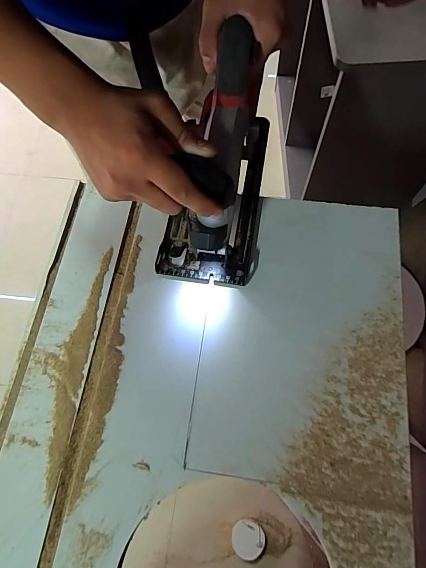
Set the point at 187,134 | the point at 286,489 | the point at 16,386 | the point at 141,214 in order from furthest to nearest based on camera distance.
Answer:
1. the point at 141,214
2. the point at 16,386
3. the point at 286,489
4. the point at 187,134

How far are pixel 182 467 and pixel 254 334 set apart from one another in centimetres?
14.3

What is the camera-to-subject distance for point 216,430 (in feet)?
1.092

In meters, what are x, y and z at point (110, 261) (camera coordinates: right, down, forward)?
(-0.118, -0.026, 0.400)

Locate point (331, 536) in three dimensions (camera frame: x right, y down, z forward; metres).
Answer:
(0.102, 0.216, 0.298)

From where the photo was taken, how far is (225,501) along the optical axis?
1.009 meters

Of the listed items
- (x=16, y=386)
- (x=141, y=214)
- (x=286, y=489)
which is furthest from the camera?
(x=141, y=214)

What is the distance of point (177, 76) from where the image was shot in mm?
516

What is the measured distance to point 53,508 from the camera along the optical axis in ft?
1.050

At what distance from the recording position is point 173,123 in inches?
11.08

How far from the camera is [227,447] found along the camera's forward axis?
0.326 metres

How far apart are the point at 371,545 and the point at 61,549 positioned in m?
0.266

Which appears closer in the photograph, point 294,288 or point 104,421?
point 104,421

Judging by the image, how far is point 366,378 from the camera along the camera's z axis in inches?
13.34

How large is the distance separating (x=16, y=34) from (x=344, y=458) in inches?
17.36

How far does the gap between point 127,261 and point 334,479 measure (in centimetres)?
30.2

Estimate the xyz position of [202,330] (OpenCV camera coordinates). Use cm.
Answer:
(-1.1, 4.9, 36.7)

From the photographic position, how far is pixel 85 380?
35.8 cm

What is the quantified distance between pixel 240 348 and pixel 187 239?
5.39 inches

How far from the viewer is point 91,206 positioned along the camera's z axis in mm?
427

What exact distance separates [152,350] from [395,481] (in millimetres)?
255

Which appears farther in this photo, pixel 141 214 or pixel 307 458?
pixel 141 214

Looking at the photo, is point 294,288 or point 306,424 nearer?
point 306,424
